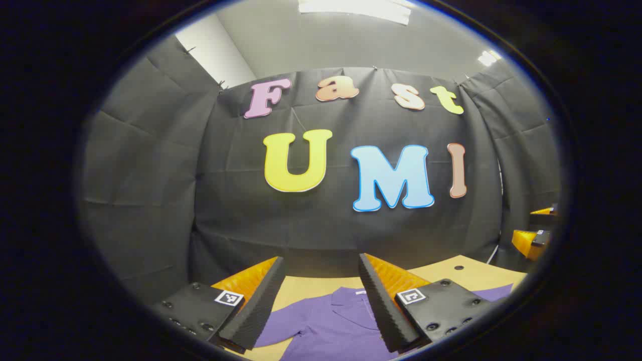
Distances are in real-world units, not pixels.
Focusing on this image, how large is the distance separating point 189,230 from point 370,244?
0.780 m

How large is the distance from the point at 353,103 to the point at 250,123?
448mm

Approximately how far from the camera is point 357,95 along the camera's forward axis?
1.834ft

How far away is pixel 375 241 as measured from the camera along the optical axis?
45.6 cm

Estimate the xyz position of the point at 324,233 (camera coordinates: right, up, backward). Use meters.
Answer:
(0.013, -0.179, -0.482)

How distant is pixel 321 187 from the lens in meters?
0.505

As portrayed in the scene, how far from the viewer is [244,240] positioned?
1.710 ft

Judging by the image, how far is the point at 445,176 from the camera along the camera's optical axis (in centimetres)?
45.5

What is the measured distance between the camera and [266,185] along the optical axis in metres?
0.535

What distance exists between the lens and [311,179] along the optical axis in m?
0.512

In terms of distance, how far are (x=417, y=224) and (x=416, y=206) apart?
0.073m

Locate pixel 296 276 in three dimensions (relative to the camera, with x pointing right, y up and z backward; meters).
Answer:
(-0.089, -0.390, -0.502)

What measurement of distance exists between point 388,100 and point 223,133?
75.2 centimetres

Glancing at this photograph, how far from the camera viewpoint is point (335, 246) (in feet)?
1.552

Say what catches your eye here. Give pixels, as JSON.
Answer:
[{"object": "bright light panel", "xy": [354, 9]}, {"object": "purple garment", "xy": [331, 326]}]
